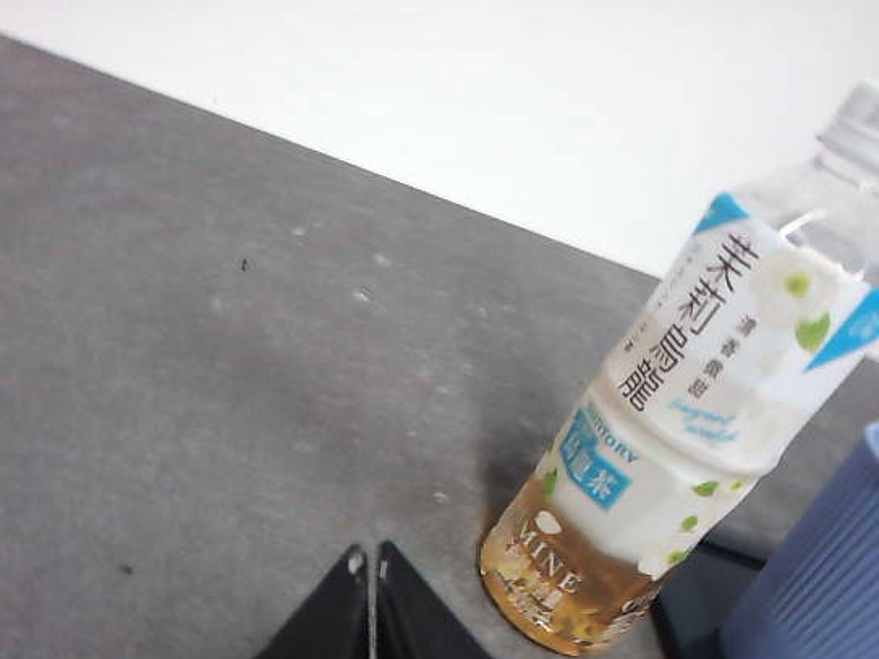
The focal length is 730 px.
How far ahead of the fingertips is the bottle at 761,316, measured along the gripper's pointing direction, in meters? 0.096
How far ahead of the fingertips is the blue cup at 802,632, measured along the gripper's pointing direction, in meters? 0.125
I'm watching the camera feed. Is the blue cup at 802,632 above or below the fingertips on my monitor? below
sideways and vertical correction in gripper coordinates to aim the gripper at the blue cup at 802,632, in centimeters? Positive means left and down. [-16.1, 11.3]
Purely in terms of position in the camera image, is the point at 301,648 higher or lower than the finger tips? lower
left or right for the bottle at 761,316 right
